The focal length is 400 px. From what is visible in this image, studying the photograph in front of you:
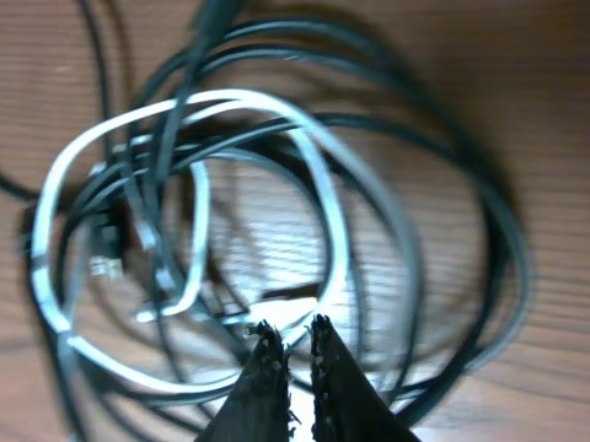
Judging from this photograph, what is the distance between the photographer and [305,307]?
16.5 centimetres

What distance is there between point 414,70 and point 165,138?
0.10 meters

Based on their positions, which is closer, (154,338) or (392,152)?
(392,152)

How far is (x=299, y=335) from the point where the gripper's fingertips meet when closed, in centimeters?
7.5

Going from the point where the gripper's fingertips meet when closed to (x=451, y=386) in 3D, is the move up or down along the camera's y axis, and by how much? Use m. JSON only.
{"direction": "down", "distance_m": 0.031}

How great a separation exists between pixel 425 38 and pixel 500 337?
11.2 centimetres

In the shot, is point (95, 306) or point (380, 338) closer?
point (380, 338)

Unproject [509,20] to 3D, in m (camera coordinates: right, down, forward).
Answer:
(0.069, -0.065, 0.129)

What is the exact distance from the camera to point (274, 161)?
0.15 meters

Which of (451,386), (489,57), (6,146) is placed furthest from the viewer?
(6,146)

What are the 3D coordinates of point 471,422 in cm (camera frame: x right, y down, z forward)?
(7.1, 8.1, 16.1)

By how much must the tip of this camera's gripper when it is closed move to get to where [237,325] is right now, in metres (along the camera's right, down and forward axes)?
(-0.023, 0.011, 0.079)

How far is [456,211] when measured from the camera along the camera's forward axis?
145mm

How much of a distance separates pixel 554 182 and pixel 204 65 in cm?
13.1

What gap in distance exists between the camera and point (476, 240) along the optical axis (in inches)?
5.73

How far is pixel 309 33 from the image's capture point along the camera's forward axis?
0.467 feet

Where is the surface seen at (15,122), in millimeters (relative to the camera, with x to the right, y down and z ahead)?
(-126, -45, 176)

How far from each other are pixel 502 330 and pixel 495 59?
9.7 centimetres

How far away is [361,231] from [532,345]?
7.6 centimetres

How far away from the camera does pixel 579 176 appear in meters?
0.13

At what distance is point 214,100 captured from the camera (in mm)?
150

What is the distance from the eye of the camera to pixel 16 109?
17.4 cm

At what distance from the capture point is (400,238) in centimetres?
15.1

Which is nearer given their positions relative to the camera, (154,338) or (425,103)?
(425,103)

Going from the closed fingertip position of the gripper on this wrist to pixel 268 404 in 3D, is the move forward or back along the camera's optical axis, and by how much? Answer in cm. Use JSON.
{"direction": "back", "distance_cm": 2.7}

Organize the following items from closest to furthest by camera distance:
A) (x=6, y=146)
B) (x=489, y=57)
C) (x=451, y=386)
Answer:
(x=489, y=57) < (x=451, y=386) < (x=6, y=146)
